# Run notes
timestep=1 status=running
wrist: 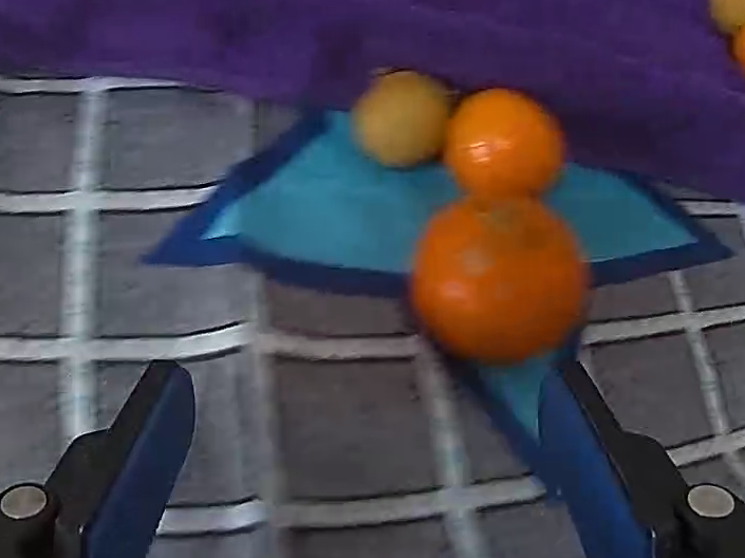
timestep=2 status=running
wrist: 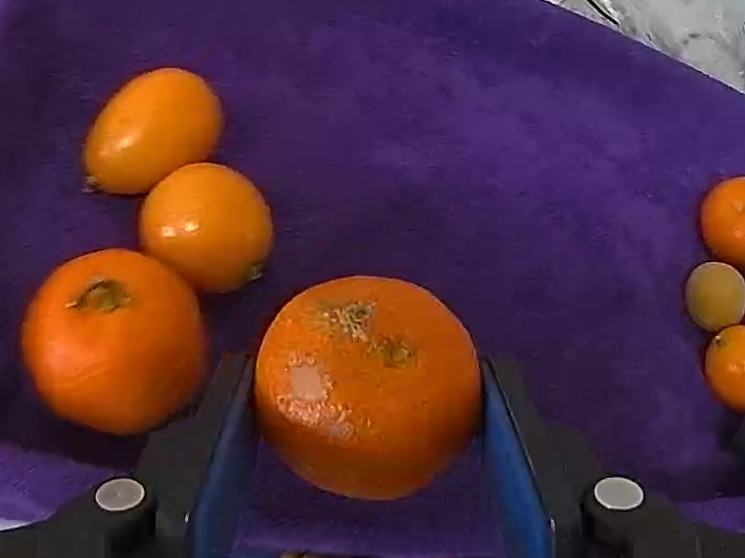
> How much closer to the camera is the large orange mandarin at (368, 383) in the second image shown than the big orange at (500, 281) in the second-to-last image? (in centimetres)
4.0 centimetres.
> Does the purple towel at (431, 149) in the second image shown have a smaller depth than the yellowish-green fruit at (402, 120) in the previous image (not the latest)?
No.
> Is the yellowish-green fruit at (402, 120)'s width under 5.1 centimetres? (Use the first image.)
Yes.
